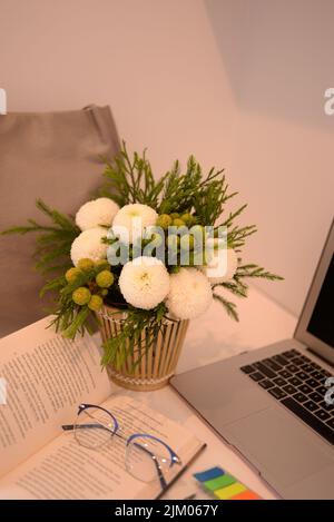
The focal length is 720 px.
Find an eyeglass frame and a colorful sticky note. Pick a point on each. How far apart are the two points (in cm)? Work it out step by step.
Eyeglass frame: at (129, 440), depth ≈ 84.1 cm
Colorful sticky note: at (224, 485), depth ≈ 80.2 cm
Gap across the image ≈ 11.6 cm
Depth gap = 84.1 − 80.2 = 3.9 cm
Total distance = √(gap across the image² + depth gap²) = √(11.6² + 3.9²) = 12.2 cm
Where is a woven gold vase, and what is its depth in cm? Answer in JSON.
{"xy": [145, 352], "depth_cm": 87.6}
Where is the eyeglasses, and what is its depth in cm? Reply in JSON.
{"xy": [137, 444], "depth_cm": 84.0}
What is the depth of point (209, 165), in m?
1.262
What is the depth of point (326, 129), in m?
1.082
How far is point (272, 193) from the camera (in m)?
1.213
